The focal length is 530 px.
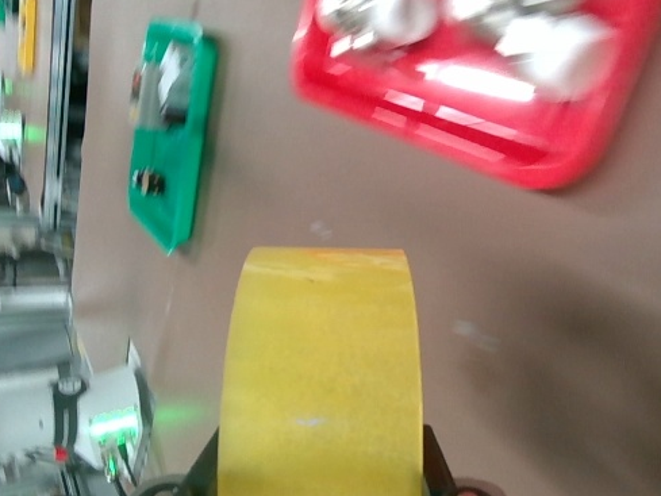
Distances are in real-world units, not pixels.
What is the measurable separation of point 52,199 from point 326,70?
6.055 feet

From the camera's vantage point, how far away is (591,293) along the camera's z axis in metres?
0.295

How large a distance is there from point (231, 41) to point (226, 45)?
0.018 metres

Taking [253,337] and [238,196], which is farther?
[238,196]

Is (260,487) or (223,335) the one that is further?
(223,335)

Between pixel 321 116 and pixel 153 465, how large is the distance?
75.8 cm

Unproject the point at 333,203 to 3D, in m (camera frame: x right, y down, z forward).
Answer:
(0.003, -0.043, 0.507)

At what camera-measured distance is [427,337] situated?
1.321 ft

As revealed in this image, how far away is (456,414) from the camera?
0.379m

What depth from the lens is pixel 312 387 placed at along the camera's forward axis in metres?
0.124

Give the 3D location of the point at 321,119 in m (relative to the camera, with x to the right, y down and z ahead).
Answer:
(-0.009, -0.127, 0.525)

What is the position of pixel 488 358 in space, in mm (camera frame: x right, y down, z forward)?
(110, 77, 355)

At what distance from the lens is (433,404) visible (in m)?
0.398

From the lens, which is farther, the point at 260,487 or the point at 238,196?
the point at 238,196

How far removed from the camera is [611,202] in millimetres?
286

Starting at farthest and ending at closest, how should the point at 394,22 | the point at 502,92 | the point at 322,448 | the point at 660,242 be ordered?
1. the point at 394,22
2. the point at 502,92
3. the point at 660,242
4. the point at 322,448

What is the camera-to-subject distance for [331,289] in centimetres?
14.1

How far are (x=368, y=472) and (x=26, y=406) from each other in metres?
0.951

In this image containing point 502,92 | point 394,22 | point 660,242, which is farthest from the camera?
point 394,22

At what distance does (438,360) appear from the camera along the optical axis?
15.48 inches

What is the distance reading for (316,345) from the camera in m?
0.129

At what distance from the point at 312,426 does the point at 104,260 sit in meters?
1.242

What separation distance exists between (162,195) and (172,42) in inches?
9.43
